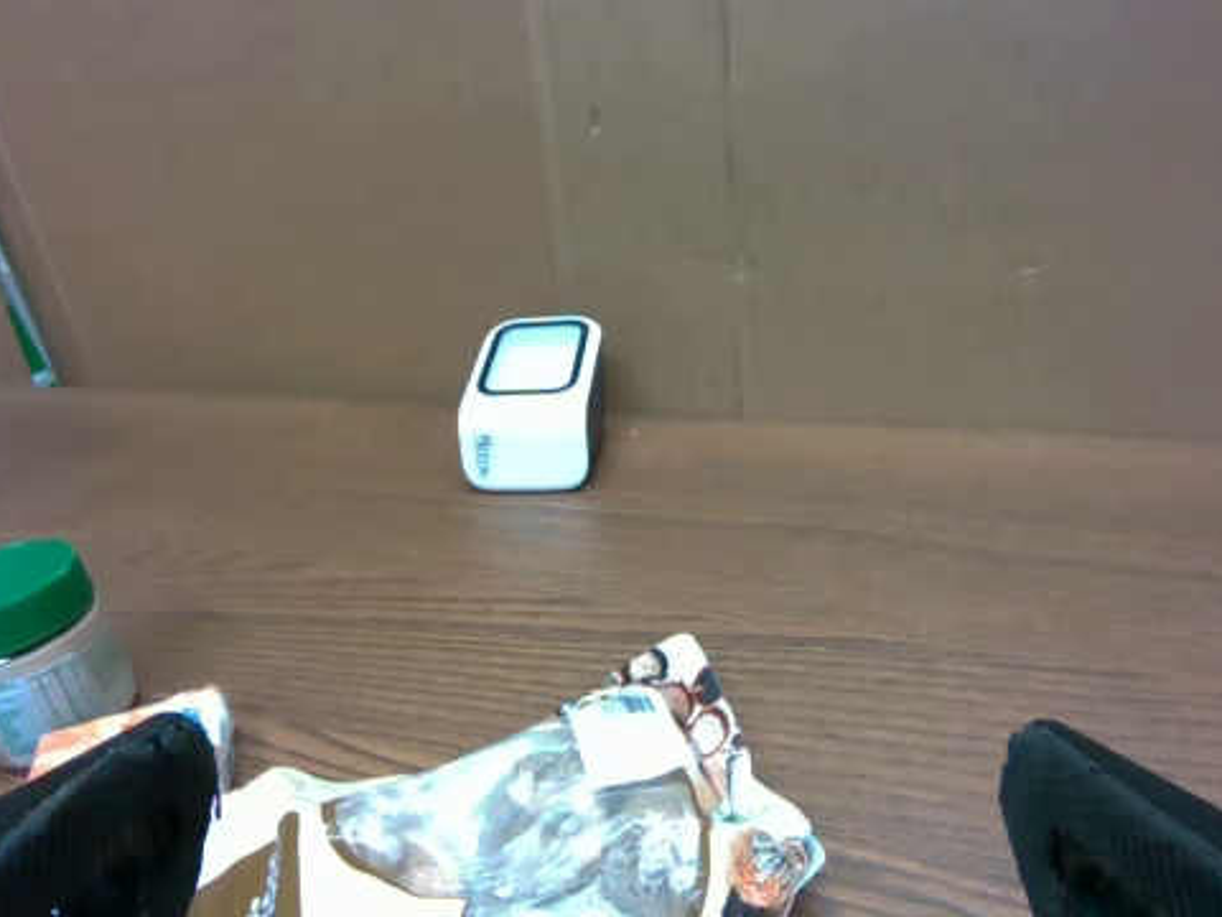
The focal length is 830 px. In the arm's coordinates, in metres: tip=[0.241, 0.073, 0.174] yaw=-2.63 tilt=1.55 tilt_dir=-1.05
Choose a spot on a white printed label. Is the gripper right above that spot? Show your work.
White printed label: at (630, 737)
Going straight down, the gripper lands: below the image
Offset right in the image ≈ -0.011 m
Offset up in the image ≈ 0.162 m
Image right, in the arm's axes = (cos(yaw), sin(yaw)) = (cos(-2.63), sin(-2.63)) = (-0.872, -0.490)
Image up, in the arm's axes = (-sin(yaw), cos(yaw)) = (0.490, -0.872)
Move = offset right × image right + offset up × image up = -0.011 × (-0.872, -0.490) + 0.162 × (0.490, -0.872) = (0.089, -0.136) m
New position = tip + move = (0.241, 0.073) + (0.089, -0.136) = (0.330, -0.063) m
Length of the move = √(0.089² + (-0.136)²) = 0.163 m
Lined up (within 0.02 m)? 0.163 ≥ 0.02, so no
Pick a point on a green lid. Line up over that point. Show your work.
Green lid: at (14, 594)
Going straight down, the gripper lands: below the image
Offset right in the image ≈ -0.268 m
Offset up in the image ≈ 0.213 m
Image right, in the arm's axes = (cos(yaw), sin(yaw)) = (cos(-2.63), sin(-2.63)) = (-0.872, -0.490)
Image up, in the arm's axes = (-sin(yaw), cos(yaw)) = (0.490, -0.872)
Move = offset right × image right + offset up × image up = -0.268 × (-0.872, -0.490) + 0.213 × (0.490, -0.872) = (0.338, -0.054) m
New position = tip + move = (0.241, 0.073) + (0.338, -0.054) = (0.579, 0.019) m
Length of the move = √(0.338² + (-0.054)²) = 0.342 m
Already lined up (within 0.02 m)? 0.342 ≥ 0.02, so no
